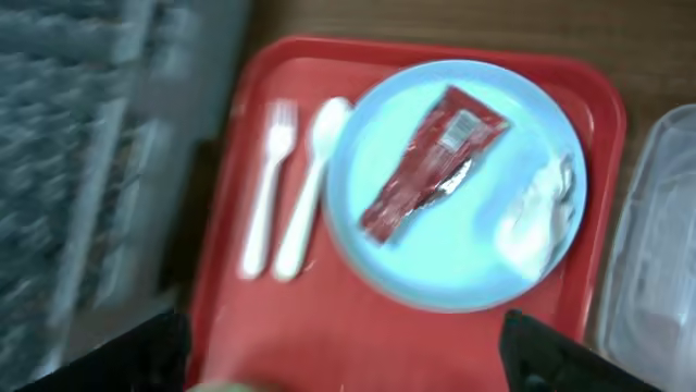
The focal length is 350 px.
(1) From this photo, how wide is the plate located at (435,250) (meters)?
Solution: About 0.179 m.
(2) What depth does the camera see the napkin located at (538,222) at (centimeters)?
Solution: It's 23.9 cm away.
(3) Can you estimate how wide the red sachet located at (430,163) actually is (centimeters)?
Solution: My estimate is 4.7 cm.
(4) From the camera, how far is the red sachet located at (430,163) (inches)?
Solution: Depth: 10.4 in.
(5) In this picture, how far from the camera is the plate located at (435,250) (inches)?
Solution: Its depth is about 10.6 in.
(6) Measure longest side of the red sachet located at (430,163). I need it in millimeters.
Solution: It's 130 mm long.
